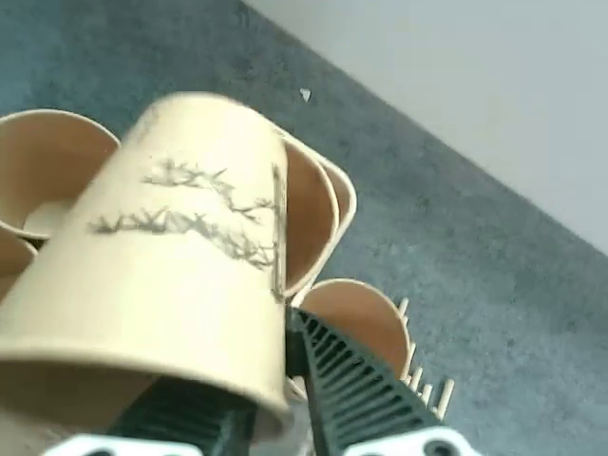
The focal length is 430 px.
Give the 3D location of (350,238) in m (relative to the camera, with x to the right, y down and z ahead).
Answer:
(0.029, 0.009, 0.356)

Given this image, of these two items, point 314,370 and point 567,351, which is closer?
point 314,370

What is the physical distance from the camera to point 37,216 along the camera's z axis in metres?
0.288

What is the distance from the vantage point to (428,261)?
0.371m

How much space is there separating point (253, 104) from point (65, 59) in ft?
0.484

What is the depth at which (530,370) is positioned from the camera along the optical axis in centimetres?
36.6

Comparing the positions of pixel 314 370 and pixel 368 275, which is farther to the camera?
pixel 368 275

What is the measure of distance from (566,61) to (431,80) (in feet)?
0.340

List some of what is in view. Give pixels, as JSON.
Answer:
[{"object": "tan paper cup", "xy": [190, 238]}]

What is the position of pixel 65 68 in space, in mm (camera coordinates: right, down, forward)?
(-193, -123, 331)

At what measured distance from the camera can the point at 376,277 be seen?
0.352 meters

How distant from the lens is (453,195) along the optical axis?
400mm

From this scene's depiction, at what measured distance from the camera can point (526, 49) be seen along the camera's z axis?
309mm

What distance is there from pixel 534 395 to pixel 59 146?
15.69 inches

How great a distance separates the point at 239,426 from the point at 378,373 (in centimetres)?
3.2

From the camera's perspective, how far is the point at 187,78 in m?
0.359

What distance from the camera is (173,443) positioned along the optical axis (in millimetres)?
76
